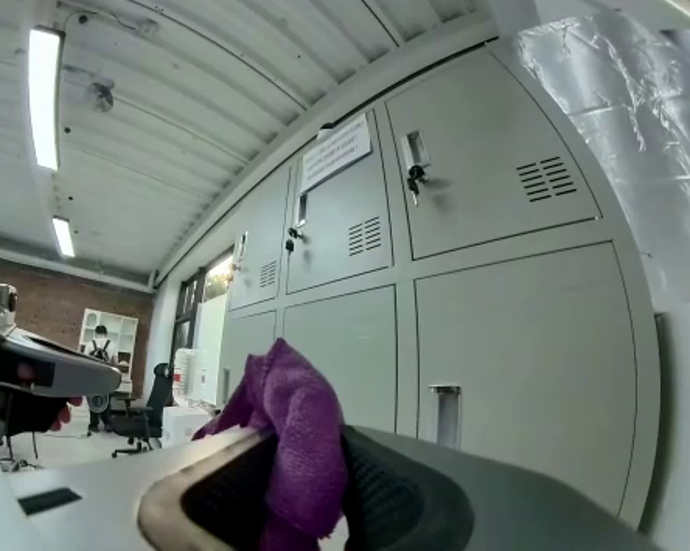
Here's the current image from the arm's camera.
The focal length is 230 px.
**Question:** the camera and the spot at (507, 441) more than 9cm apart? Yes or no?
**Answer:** yes

